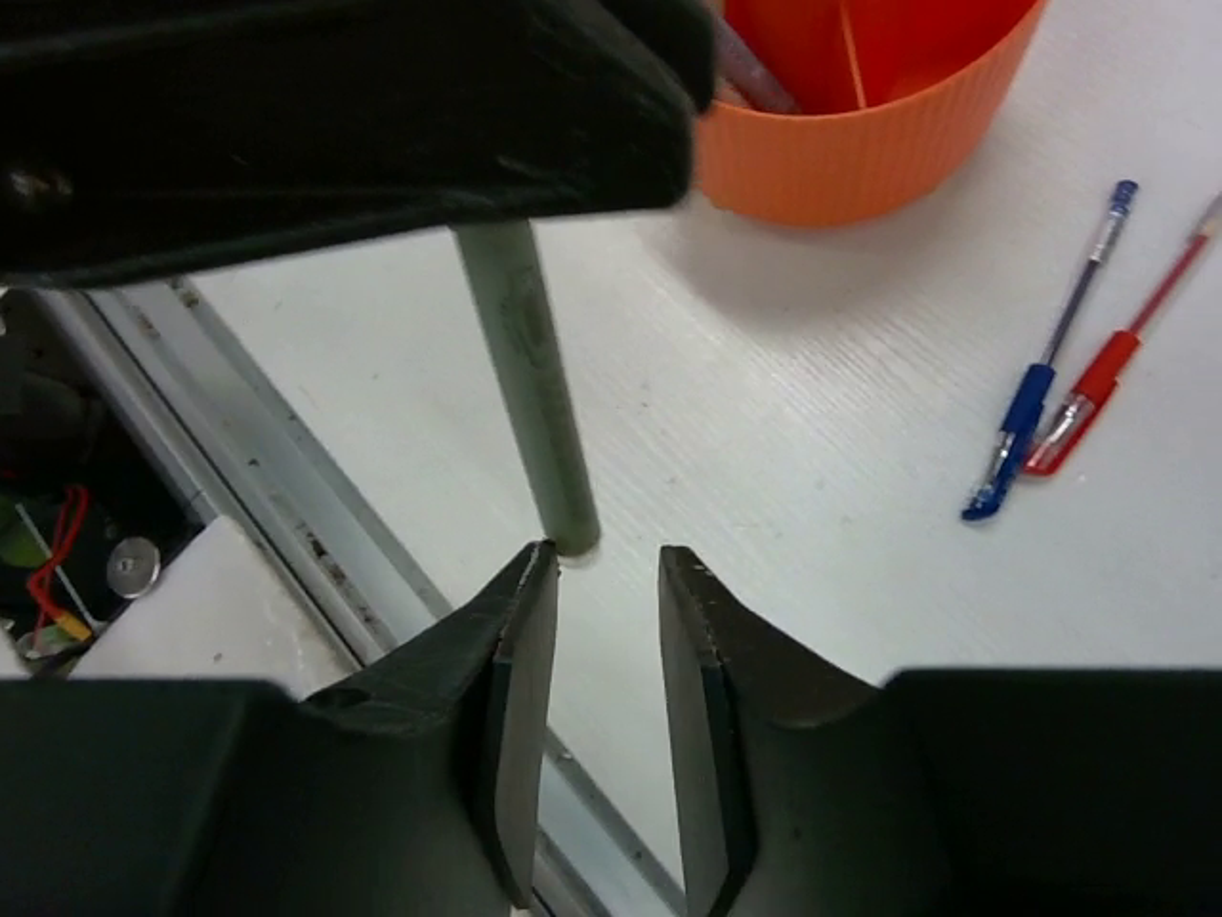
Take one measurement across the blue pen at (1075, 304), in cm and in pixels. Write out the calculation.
Real span ≈ 14.7 cm
Edges: (978, 520), (1131, 182)
Span in pixels = √((1131 − 978)² + (520 − 182)²) = 371 px
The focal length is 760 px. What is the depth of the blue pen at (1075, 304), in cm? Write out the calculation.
Depth = focal length × real span / span in pixels = 760 × 14.7 / 371 = 30.1 cm
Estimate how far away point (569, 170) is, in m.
0.082
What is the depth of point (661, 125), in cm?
7.8
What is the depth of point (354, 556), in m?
0.345
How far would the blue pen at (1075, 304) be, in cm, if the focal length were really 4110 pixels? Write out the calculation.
Depth = focal length × real span / span in pixels = 4110 × 14.7 / 371 = 162.8 cm
